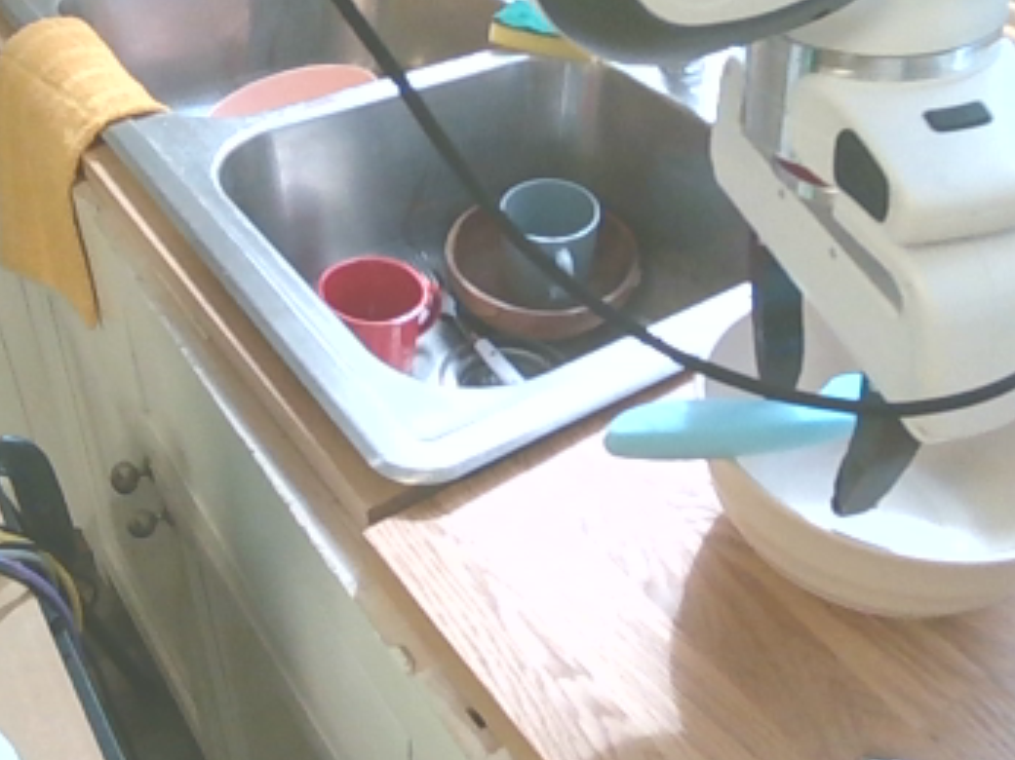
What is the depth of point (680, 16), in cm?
32.9
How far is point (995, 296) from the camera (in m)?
0.365
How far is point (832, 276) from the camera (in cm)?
44.0
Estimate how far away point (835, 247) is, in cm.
43.3
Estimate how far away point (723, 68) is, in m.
0.510
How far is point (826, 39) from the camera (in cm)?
38.2
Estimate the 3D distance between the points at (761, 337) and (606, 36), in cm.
25.1
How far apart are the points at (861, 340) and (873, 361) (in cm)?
1.0
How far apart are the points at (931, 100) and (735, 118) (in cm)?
14.0
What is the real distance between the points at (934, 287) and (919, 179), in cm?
3.5
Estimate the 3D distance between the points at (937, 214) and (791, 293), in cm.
18.0
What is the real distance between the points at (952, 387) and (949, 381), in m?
0.003
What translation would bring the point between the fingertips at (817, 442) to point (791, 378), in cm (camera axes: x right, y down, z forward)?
-0.3, -2.7, 2.9
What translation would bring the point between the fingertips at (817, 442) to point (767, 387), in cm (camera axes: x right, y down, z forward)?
-1.5, -2.3, 3.0
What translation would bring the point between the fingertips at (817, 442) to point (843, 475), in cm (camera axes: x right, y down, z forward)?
-0.5, 0.6, -5.1
